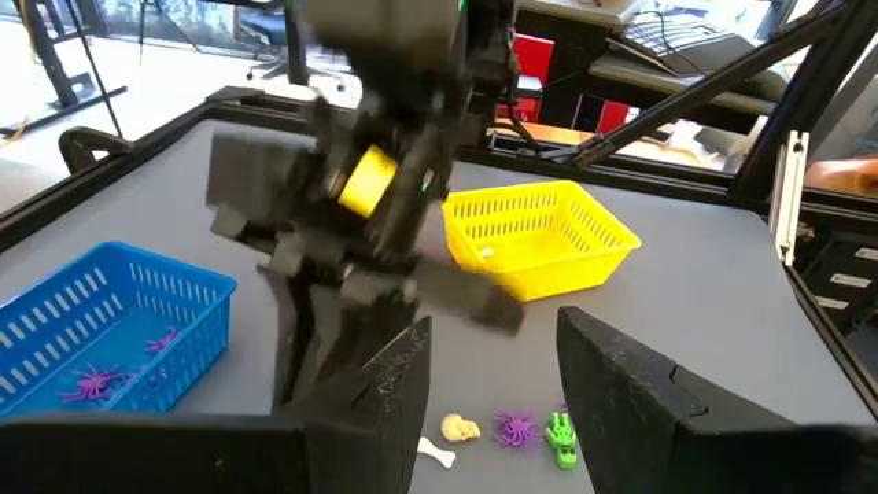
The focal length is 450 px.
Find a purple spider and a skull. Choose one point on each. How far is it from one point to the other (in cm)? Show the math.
Purple spider: at (516, 426), depth ≈ 29.0 cm
Skull: at (458, 427), depth ≈ 28.2 cm
Gap across the image ≈ 3.8 cm
Depth gap = 29.0 − 28.2 = 0.8 cm
Distance = √(gap across the image² + depth gap²) = √(3.8² + 0.8²) = 3.9 cm
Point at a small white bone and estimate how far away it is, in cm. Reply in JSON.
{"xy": [443, 457], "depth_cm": 27.3}
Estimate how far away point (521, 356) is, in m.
0.345
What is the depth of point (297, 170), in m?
0.165
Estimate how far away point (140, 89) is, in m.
2.637
